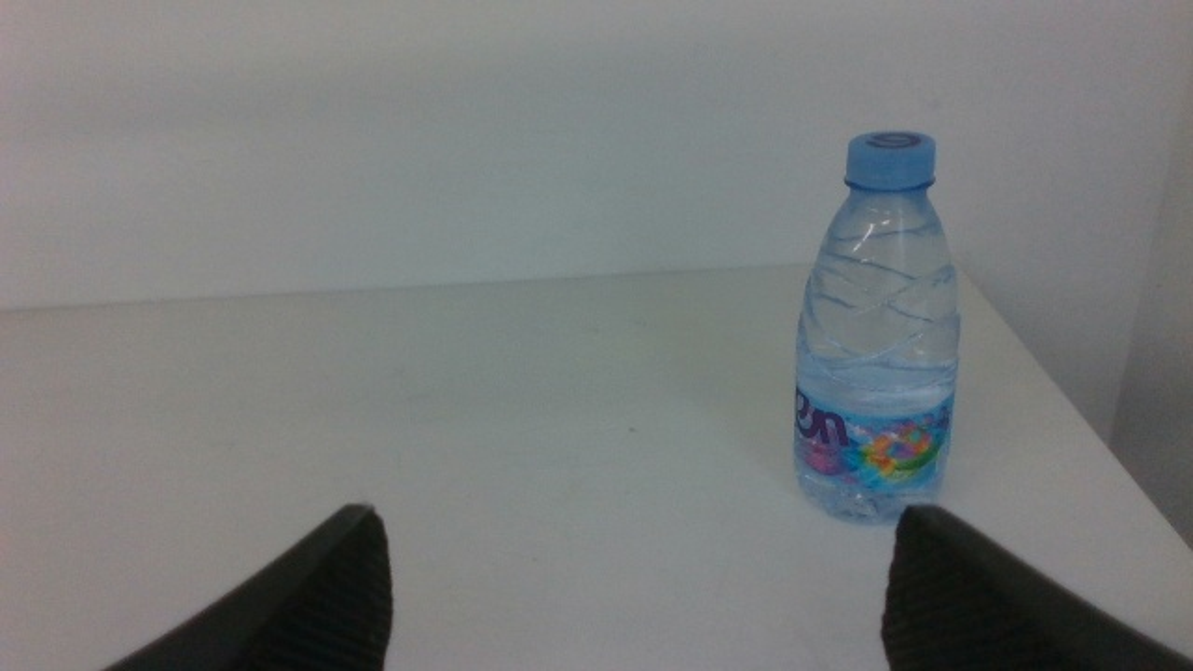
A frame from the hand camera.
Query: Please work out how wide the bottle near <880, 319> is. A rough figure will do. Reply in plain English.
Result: To fit around the bottle near <880, 319>, the fingers should spread 63 millimetres.
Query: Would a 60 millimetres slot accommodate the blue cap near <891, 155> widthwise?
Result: yes
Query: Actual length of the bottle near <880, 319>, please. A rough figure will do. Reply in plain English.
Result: The overall length of the bottle near <880, 319> works out to 167 millimetres.
